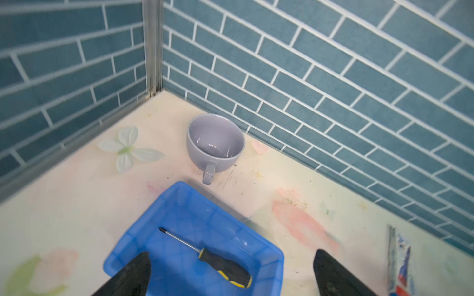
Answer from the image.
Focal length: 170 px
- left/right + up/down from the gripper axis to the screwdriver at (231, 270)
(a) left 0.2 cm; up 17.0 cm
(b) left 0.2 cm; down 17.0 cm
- b
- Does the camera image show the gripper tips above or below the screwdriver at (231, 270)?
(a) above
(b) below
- a
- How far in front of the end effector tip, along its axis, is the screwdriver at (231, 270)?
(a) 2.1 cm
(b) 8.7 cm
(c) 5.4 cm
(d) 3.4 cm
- b
